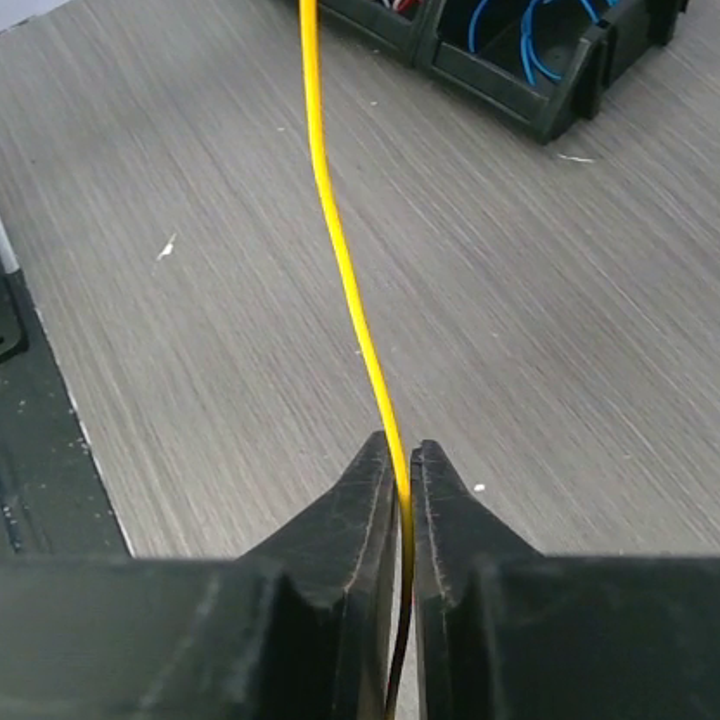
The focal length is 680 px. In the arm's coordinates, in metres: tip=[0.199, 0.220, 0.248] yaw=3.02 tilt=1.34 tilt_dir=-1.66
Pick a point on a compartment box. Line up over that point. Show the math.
Compartment box: pixel (591, 54)
Where the gripper would land: (463, 603)
Offset right in the picture ≈ 0.091 m
Offset up in the picture ≈ 0.307 m
Picture right, in the arm's axes = (cos(yaw), sin(yaw)) = (cos(3.02), sin(3.02)) = (-0.993, 0.121)
Picture up, in the arm's axes = (-sin(yaw), cos(yaw)) = (-0.121, -0.993)
Move = offset right × picture right + offset up × picture up = 0.091 × (-0.993, 0.121) + 0.307 × (-0.121, -0.993) = (-0.128, -0.294) m
Goal = tip + move = (0.199, 0.220) + (-0.128, -0.294) = (0.071, -0.074) m
Distance to move = √((-0.128)² + (-0.294)²) = 0.321 m
Lined up to begin with (within 0.02 m)? 0.321 ≥ 0.02, so no
